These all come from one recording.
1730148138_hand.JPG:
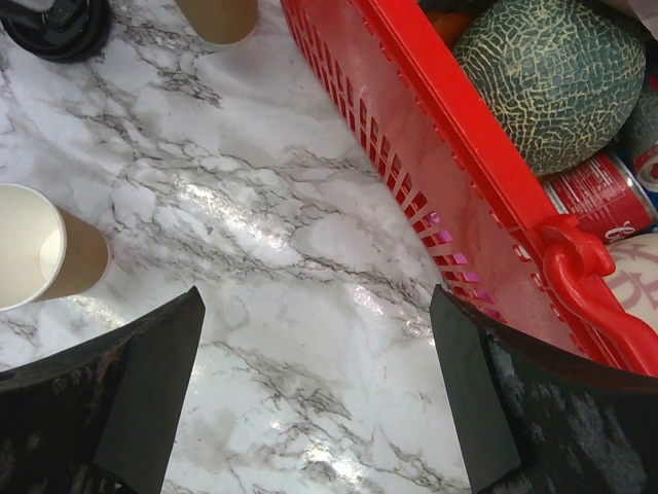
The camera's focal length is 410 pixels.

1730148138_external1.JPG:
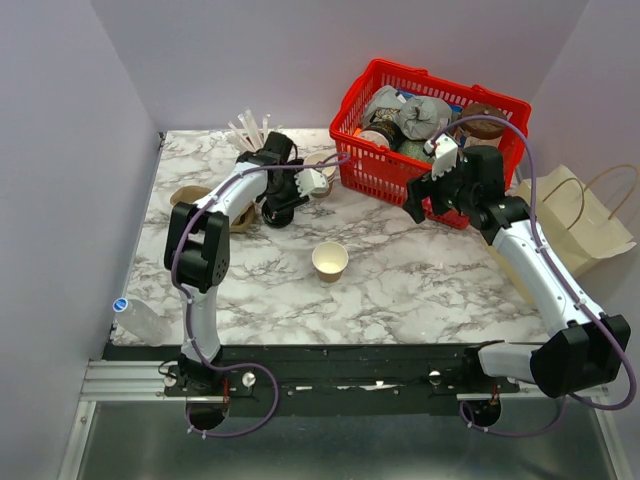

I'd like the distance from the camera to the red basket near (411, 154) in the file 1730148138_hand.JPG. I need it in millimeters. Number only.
239
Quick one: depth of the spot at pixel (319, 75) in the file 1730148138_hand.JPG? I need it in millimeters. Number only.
361
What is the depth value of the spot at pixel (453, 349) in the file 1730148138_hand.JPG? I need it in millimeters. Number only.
124
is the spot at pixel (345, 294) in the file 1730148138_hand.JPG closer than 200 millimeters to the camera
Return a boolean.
False
